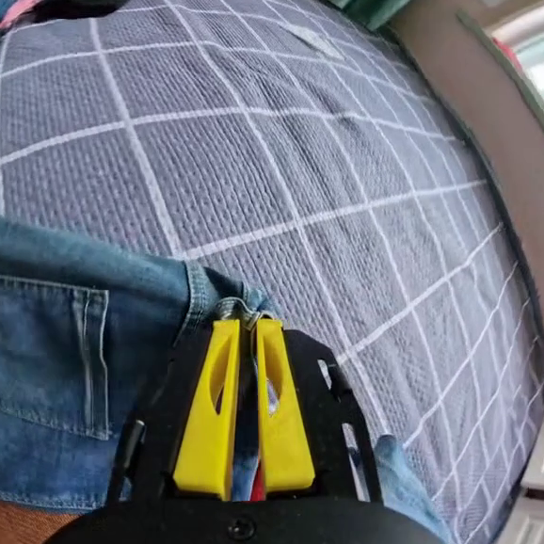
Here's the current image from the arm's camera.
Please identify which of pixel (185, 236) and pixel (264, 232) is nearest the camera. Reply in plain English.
Going with pixel (185, 236).
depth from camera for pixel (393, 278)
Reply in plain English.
It's roughly 0.416 metres from the lens.
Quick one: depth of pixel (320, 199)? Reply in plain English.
Somewhere near 0.383 metres.
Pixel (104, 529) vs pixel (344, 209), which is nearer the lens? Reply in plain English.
Pixel (104, 529) is closest.
